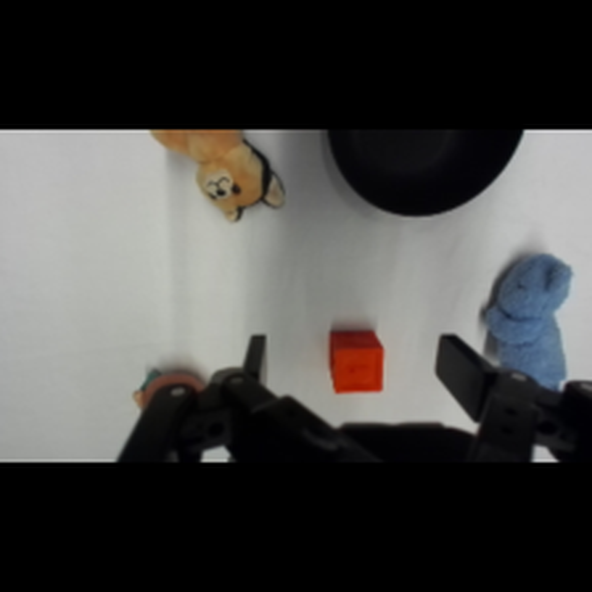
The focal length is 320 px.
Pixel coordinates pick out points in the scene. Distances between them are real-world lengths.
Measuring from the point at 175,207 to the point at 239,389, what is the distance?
31.9 cm

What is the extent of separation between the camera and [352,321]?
1.336ft

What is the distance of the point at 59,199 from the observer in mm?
365

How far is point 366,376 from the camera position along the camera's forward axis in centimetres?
37.3

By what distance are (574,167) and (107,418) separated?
0.66 m

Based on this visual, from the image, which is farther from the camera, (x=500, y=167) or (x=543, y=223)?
(x=543, y=223)

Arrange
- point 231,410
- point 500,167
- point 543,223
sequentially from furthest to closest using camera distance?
1. point 543,223
2. point 500,167
3. point 231,410

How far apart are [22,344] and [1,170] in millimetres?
216

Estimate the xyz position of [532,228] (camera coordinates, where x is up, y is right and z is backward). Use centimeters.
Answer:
(8.3, 27.2, -36.9)

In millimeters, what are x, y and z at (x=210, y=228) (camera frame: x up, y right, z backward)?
(83, -101, -373)

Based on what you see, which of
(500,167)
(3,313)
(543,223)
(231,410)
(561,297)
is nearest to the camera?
(231,410)

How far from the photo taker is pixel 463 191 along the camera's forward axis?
30.9 centimetres

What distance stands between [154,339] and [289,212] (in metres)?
0.24

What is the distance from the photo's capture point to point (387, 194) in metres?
0.33

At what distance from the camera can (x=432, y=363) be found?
1.396 ft

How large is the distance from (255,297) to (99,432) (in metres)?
0.31

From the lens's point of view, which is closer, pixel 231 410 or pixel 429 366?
pixel 231 410

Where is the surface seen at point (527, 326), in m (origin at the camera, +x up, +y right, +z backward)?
(-0.029, 0.250, -0.348)

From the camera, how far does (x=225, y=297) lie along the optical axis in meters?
0.40

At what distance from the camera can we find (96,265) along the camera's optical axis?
387 millimetres

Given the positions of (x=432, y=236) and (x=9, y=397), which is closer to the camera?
(x=432, y=236)

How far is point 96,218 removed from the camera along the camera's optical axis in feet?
1.22

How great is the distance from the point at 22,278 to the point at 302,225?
1.145ft
